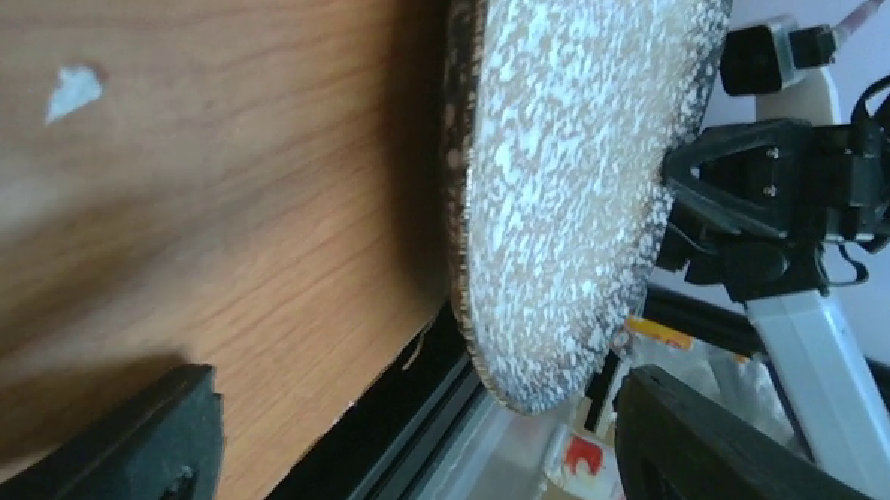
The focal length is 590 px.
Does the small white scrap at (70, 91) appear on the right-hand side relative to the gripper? No.
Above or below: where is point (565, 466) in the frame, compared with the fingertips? Below.
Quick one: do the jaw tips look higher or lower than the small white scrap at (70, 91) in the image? Lower.
